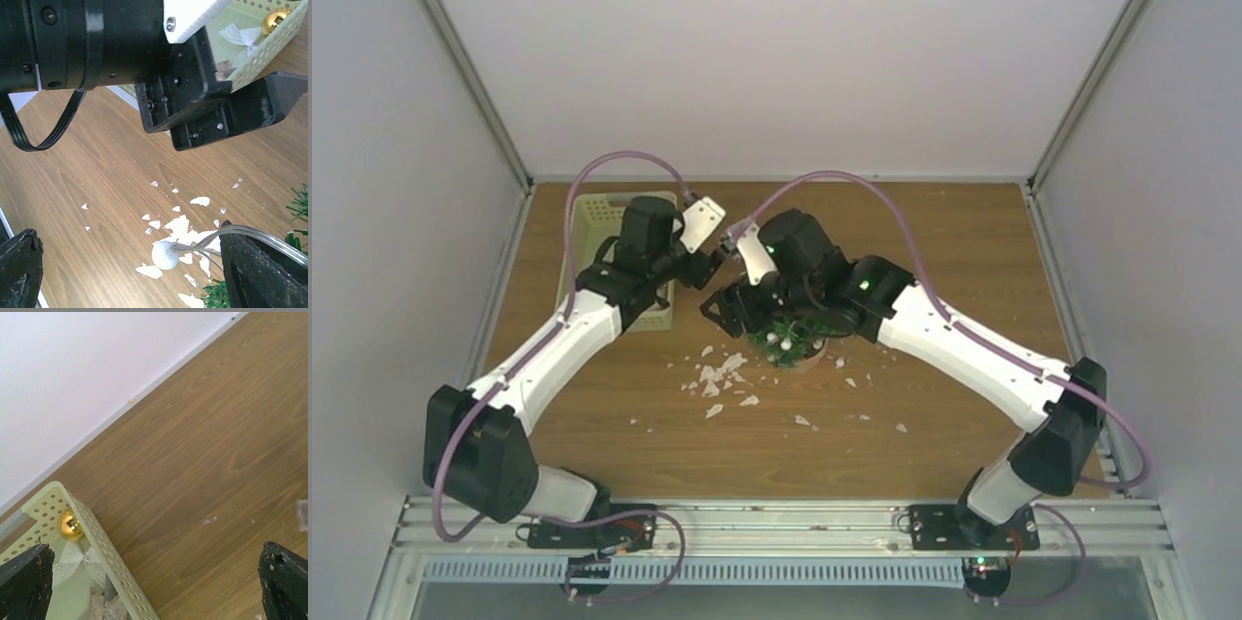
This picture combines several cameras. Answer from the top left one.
hand-cam up/down offset from the gripper axis to the pale basket at pixel <266, 48> - Up 5 cm.
the pale basket at pixel <266, 48> horizontal offset from tool tip - Right 19 cm.
camera-to-pale basket at pixel <266, 48> distance - 35 cm.
